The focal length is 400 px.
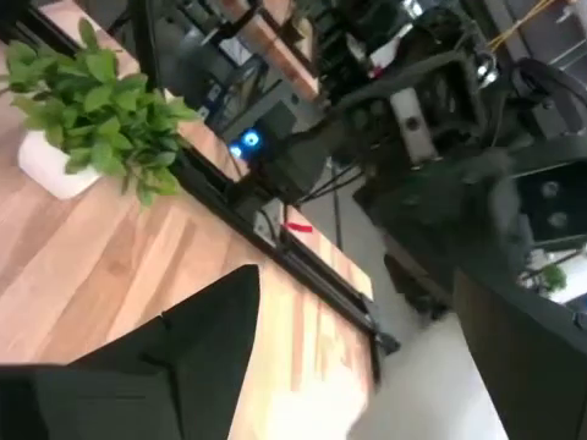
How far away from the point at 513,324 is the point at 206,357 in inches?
2.34

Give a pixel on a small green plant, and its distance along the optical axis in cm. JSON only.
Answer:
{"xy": [100, 111], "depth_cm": 32.6}

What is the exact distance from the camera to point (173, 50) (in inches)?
90.22

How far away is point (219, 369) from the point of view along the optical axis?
0.257 feet

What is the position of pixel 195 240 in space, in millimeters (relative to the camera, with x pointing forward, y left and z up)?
(533, 127, -26)

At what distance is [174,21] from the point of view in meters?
2.520

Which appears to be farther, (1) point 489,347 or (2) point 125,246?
(2) point 125,246

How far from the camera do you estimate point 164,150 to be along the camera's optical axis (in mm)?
407

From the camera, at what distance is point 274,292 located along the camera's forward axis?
1.977 feet

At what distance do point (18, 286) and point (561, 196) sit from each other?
0.395 metres

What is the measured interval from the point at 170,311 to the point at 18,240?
353 mm

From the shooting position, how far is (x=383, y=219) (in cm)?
15.8

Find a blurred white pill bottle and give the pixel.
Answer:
[435,389]

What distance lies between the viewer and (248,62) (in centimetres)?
248.5

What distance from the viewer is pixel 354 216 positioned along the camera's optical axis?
139.23 inches

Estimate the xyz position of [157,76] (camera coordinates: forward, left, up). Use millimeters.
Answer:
(481, 159, 169)

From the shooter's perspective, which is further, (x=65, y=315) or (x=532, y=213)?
(x=65, y=315)

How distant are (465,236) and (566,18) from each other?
16.094ft

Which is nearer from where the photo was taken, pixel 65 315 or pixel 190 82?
pixel 65 315
